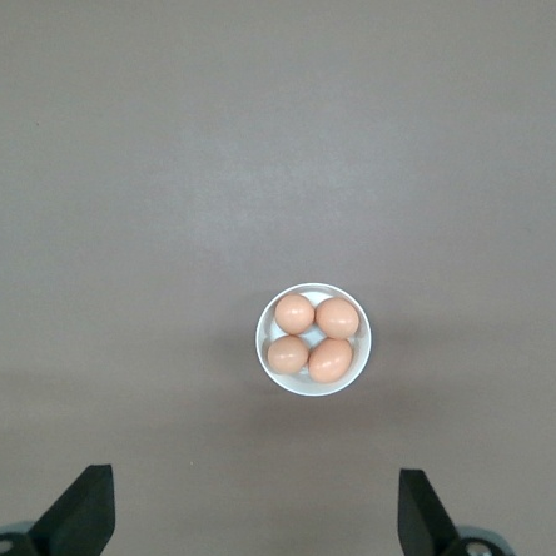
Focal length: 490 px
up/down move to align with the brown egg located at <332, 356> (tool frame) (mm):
down: 35
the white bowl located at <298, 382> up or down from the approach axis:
down
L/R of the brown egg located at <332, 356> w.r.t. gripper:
right
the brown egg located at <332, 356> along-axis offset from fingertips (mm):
338
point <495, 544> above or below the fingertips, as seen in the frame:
below
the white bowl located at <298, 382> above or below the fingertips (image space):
above
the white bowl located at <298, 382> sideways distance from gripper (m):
right: 0.021
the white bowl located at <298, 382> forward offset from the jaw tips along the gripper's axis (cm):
34.6
